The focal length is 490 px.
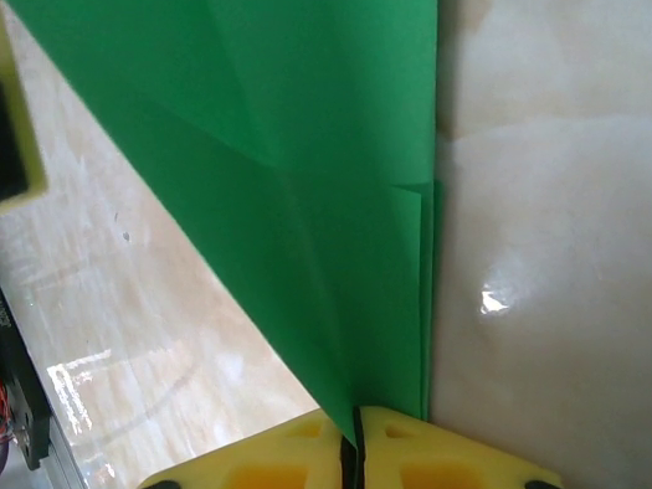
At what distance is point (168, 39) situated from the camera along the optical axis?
2.81 inches

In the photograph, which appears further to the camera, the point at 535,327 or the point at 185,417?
the point at 185,417

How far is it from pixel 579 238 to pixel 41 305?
0.297m

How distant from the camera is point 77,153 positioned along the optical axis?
0.198 metres

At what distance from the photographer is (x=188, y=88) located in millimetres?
73

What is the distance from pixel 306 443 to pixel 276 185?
41 millimetres

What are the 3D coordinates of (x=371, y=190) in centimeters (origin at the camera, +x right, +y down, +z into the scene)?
(0.7, -0.9, 7.8)

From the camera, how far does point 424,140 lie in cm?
7.3

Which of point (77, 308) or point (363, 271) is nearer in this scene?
point (363, 271)

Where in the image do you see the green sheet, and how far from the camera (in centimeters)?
(292, 104), 7.8 centimeters

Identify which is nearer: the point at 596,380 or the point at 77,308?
the point at 596,380

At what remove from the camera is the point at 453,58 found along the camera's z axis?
70 millimetres

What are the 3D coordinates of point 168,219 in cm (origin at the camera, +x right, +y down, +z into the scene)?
(-4.7, -0.8, 14.8)

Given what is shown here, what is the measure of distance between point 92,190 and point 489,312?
0.550 feet

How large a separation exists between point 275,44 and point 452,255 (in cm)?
4.3

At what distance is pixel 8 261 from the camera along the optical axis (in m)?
0.336

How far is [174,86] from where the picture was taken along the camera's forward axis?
7.2 centimetres

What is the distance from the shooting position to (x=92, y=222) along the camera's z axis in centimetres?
19.7
